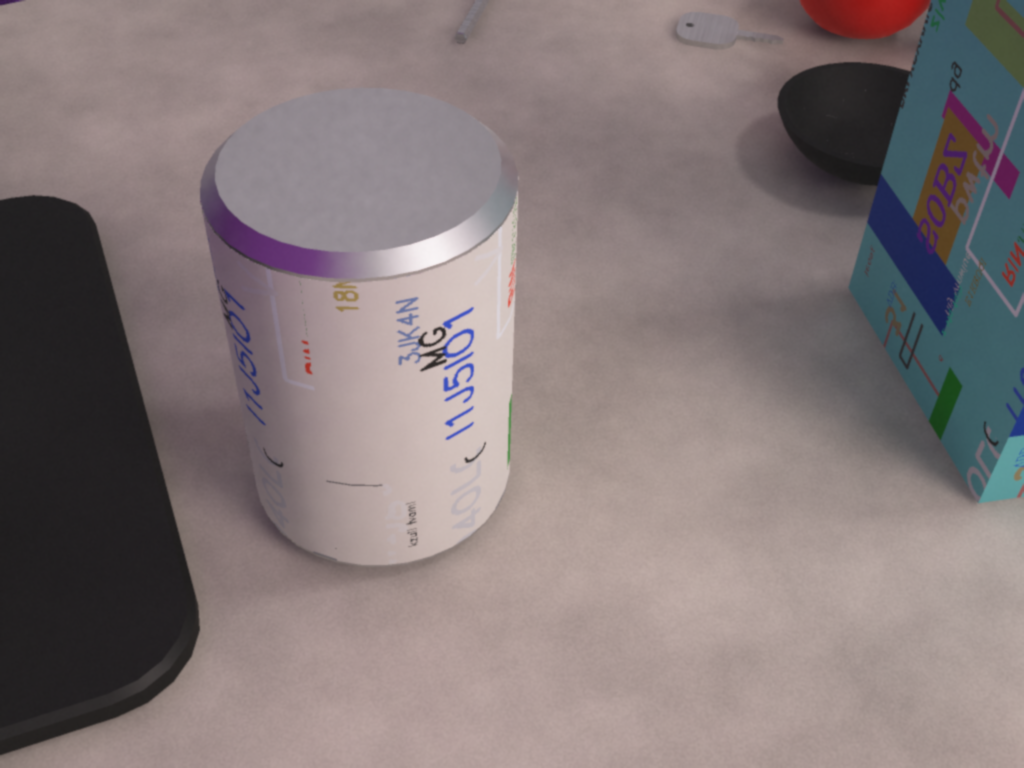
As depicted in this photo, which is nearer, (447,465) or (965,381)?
(447,465)

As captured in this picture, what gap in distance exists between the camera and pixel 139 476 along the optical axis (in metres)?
0.34

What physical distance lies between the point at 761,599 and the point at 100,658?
0.17m

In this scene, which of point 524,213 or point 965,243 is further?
point 524,213

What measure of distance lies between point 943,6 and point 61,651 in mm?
294

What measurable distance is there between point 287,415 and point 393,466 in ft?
0.10

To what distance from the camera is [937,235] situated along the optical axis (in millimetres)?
356

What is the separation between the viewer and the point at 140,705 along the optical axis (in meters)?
0.30

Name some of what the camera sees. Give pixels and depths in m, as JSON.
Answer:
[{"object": "key", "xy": [716, 31], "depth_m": 0.543}]

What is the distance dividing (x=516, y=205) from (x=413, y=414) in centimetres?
5.5

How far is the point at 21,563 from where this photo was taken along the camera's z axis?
0.32 metres

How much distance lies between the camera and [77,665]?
0.30m

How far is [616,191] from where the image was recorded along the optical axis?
18.08 inches

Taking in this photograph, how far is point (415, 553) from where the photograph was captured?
32.5 cm

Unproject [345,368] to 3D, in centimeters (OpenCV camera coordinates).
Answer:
(-3.8, -0.4, 27.4)

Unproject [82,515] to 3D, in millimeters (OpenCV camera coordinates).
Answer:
(-118, 36, 330)

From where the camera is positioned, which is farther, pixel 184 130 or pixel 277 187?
pixel 184 130

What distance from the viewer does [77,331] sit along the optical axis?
38.2 cm
